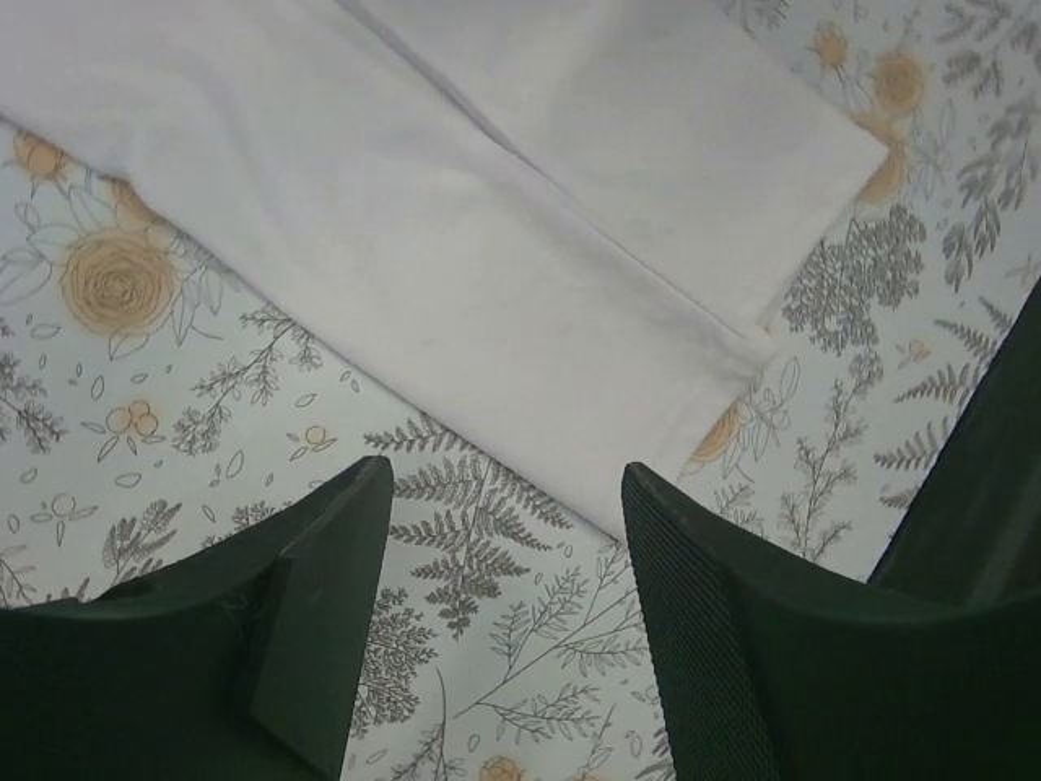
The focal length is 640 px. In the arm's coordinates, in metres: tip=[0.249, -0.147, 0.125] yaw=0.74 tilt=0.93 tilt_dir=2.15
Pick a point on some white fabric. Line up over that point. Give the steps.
White fabric: pixel (457, 256)
Where the gripper would land: (450, 449)
Offset right in the picture ≈ 0.003 m
Offset up in the picture ≈ 0.079 m
Picture right, in the arm's axes = (cos(yaw), sin(yaw)) = (cos(0.74), sin(0.74)) = (0.738, 0.674)
Picture up, in the arm's axes = (-sin(yaw), cos(yaw)) = (-0.674, 0.738)
Move = offset right × picture right + offset up × picture up = 0.003 × (0.738, 0.674) + 0.079 × (-0.674, 0.738) = (-0.051, 0.060) m
Goal = tip + move = (0.249, -0.147) + (-0.051, 0.060) = (0.198, -0.087) m
Distance to move = √((-0.051)² + 0.060²) = 0.079 m
Lined up before the move (within 0.02 m)? 0.079 ≥ 0.02, so no
